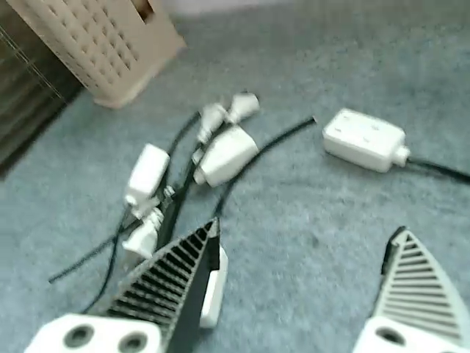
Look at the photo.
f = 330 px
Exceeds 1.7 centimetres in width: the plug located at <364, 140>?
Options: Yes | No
Yes
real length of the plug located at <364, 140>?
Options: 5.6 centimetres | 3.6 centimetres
5.6 centimetres
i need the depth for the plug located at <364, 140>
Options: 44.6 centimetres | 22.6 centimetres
22.6 centimetres
